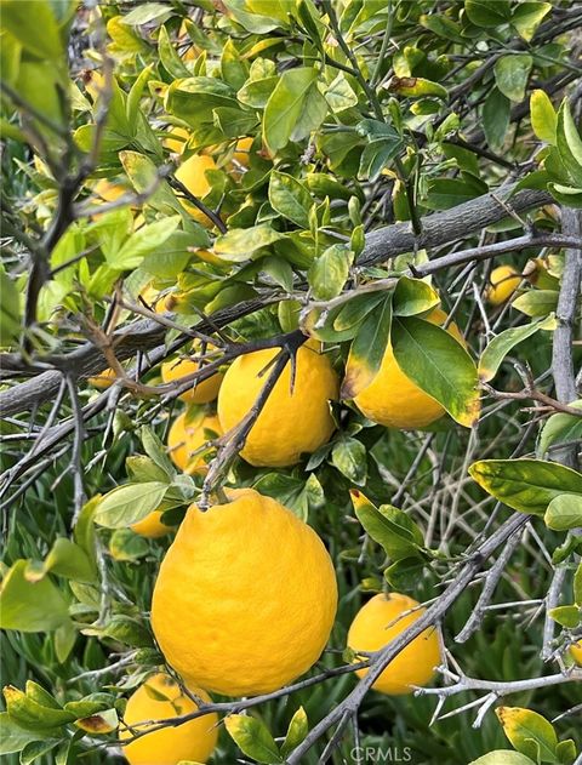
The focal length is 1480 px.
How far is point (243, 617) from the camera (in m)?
0.740
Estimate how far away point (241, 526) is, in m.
0.750
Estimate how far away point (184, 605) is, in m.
0.741
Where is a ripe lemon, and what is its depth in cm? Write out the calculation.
Position in the image: (244, 595)
Endpoints: (227, 695), (261, 496)
Size in pixels = √((261 − 227)² + (695 − 496)²) = 202 px
Real size ≈ 10.2 cm
Distance = focal length × real size ÷ size in pixels = 1480 × 10.2 ÷ 202 = 74.7 cm
